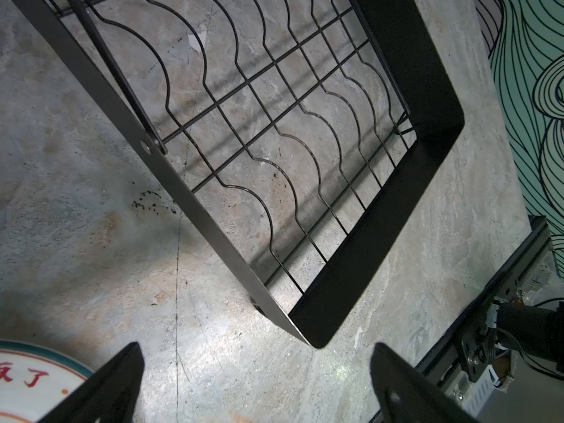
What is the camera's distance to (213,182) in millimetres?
190

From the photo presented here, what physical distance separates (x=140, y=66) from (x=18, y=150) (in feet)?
0.310

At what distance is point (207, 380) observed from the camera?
0.180m

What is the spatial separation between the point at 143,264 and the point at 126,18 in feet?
0.556

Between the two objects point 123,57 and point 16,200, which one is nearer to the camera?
point 16,200

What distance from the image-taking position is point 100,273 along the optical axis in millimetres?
148

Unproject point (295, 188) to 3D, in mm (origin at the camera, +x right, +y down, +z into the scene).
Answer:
(11, -20, 229)

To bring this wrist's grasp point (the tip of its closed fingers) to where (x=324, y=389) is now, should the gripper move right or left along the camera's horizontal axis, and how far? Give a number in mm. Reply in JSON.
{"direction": "right", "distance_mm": 52}

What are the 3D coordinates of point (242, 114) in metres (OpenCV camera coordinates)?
(-0.035, -0.078, 0.204)

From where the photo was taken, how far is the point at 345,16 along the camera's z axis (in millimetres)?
276

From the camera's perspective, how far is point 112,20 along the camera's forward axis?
16.0 centimetres

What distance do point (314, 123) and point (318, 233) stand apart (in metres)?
0.103

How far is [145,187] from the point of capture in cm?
16.7

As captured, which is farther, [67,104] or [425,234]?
[425,234]

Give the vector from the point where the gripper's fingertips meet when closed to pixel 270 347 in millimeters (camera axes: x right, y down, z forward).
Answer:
(-1, 62, 117)

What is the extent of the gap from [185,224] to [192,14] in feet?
0.524

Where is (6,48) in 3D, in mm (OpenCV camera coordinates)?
(-172, -96, 132)

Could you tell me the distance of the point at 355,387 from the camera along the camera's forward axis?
0.260 meters

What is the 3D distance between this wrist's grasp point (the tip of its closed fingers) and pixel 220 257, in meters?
0.107

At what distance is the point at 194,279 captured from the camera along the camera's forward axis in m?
0.180

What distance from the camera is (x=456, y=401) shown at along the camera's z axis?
0.345 meters

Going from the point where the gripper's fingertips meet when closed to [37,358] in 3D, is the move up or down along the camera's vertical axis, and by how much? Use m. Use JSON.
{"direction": "down", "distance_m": 0.024}

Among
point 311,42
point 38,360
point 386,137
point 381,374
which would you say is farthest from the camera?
point 386,137

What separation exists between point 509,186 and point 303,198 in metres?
0.477

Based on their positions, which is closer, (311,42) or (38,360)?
(38,360)

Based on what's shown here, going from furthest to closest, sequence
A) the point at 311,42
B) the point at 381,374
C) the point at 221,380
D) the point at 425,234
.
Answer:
the point at 425,234, the point at 311,42, the point at 221,380, the point at 381,374

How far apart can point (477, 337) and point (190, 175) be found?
1.462 feet
